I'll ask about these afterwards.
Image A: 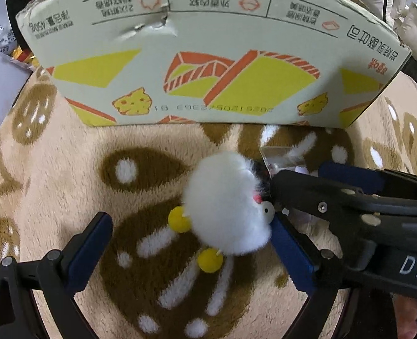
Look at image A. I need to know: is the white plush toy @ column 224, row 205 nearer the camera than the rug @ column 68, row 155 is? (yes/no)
yes

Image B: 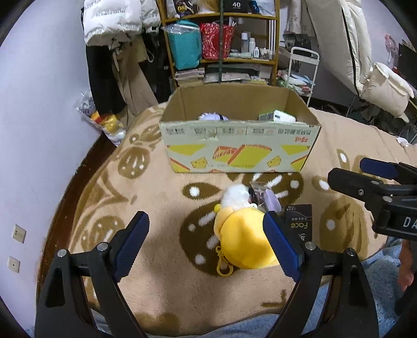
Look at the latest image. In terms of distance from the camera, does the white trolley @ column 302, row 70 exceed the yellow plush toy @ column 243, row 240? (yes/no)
yes

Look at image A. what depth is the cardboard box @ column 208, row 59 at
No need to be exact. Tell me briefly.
Its depth is about 0.08 m.

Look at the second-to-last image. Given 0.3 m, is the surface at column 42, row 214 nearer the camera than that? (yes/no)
yes

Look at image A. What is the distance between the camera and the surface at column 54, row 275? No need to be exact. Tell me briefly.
I'd estimate 0.05 m.

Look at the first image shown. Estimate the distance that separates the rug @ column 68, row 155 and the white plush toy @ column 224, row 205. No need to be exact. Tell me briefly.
~0.13 m

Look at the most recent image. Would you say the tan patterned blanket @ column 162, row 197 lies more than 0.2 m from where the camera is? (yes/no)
yes

